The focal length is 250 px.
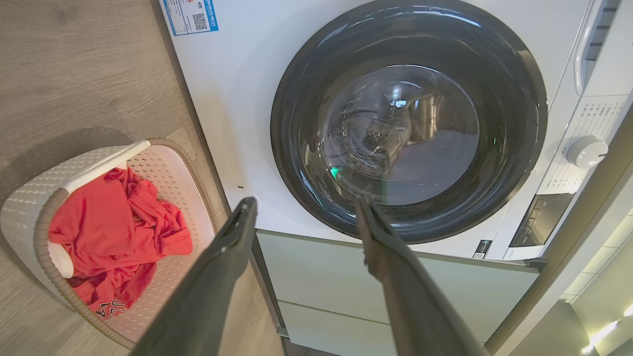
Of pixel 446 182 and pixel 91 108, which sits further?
pixel 446 182

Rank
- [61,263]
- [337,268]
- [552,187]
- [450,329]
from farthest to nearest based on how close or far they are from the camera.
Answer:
[337,268] > [552,187] > [61,263] > [450,329]

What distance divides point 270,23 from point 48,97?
35.5 centimetres

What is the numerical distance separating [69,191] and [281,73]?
360 millimetres

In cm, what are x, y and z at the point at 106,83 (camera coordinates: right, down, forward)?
(-36.4, -16.3, 40.8)

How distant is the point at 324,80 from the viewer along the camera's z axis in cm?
43.8

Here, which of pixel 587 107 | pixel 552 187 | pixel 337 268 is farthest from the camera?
pixel 337 268

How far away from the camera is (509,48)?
326mm

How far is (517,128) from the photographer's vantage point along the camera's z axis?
15.29 inches

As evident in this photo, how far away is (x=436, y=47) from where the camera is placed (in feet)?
1.200

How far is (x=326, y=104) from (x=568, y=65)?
372 mm

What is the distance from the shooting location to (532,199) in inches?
18.59

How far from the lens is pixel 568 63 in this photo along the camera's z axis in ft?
1.110

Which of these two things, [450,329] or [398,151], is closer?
[450,329]

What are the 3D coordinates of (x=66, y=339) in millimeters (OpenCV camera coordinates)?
(-409, 265, 379)

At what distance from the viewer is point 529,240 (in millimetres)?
535

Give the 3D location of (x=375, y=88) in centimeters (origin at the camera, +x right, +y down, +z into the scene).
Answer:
(10.9, -16.5, 45.4)

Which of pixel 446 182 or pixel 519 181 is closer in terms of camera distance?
pixel 519 181

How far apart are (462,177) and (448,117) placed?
0.127 meters

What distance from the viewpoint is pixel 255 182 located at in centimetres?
65.2

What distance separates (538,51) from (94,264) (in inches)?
28.90

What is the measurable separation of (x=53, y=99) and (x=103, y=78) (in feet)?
0.287

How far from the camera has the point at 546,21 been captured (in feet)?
1.047
